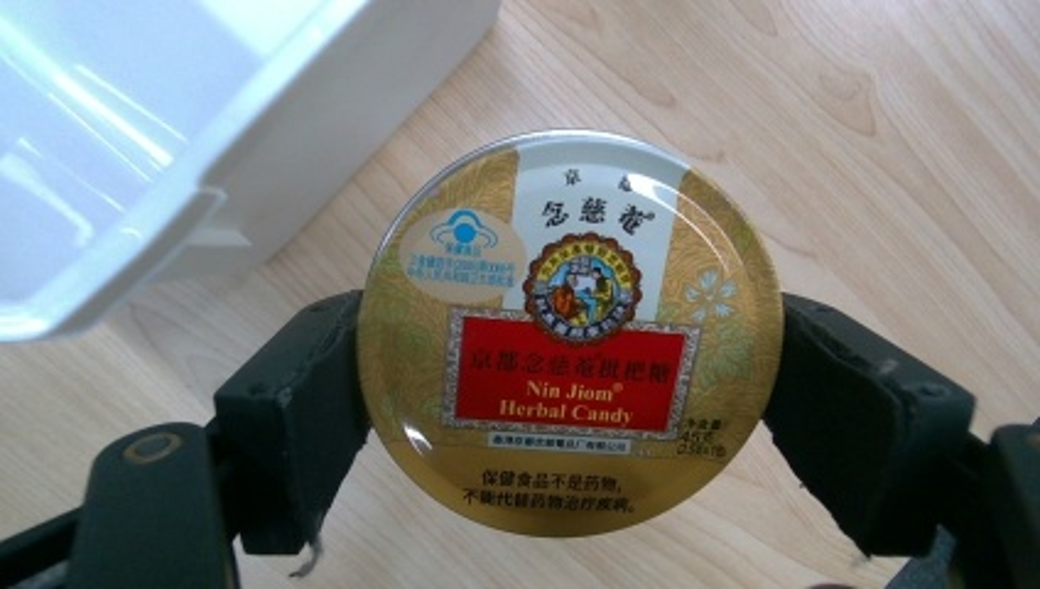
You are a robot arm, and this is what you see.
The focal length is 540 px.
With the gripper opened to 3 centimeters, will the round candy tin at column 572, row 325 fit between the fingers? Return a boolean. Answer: false
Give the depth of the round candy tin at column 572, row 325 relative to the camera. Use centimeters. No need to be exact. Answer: It's about 7 centimeters away.
